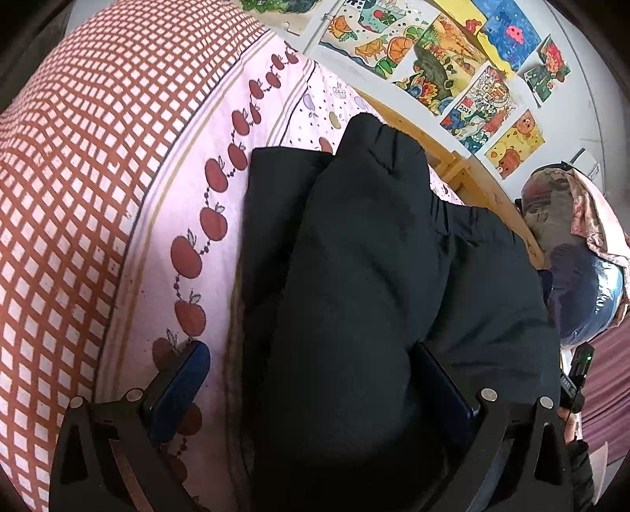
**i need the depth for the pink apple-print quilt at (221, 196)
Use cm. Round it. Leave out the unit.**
12

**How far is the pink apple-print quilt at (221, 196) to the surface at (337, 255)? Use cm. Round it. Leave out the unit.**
8

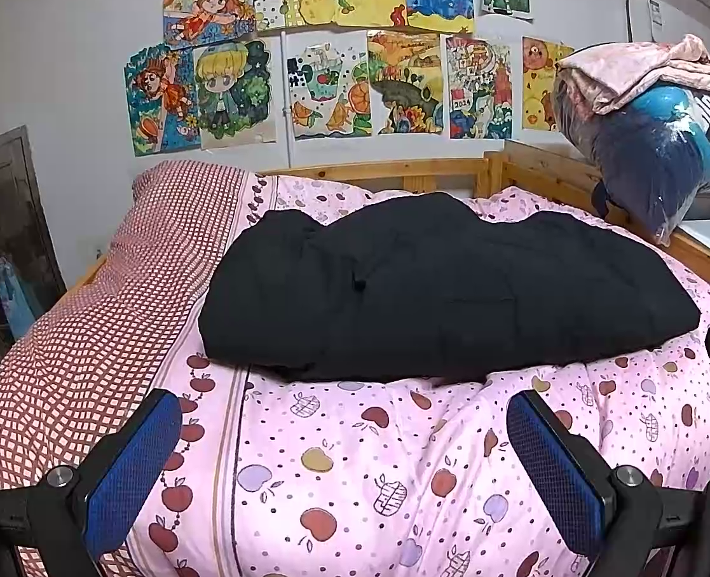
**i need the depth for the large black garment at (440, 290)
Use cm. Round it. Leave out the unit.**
28

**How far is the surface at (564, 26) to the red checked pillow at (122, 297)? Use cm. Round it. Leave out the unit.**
167

